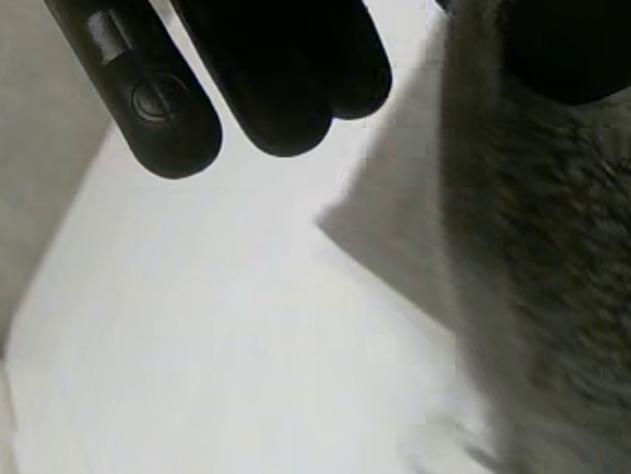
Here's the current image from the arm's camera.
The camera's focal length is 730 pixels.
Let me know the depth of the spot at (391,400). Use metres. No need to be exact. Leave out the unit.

0.30

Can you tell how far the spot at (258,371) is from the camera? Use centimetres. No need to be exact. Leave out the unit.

38

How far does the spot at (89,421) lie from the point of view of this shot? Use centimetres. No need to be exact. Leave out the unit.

52

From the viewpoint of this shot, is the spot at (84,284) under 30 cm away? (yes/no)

No

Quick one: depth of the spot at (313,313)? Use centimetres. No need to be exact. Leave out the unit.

35

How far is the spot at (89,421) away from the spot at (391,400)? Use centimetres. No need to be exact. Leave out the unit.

29

